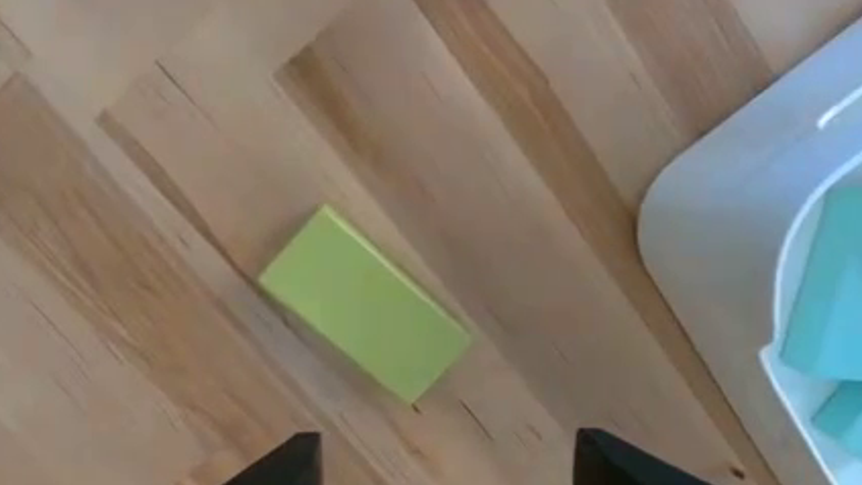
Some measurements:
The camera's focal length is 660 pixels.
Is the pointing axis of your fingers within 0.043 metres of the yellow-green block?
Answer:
Yep
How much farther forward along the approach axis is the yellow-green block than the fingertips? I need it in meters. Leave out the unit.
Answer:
0.092
